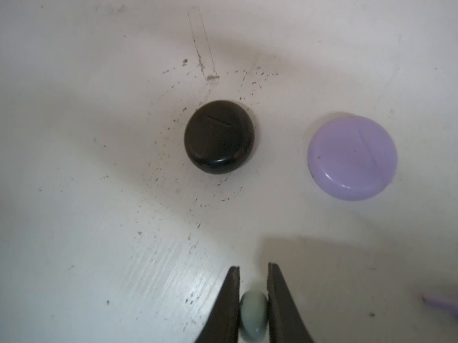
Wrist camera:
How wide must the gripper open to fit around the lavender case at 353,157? 1.9 inches
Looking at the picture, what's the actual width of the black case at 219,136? 1.9 inches
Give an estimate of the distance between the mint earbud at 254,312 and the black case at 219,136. 3.5 inches
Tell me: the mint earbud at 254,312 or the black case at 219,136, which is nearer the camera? the mint earbud
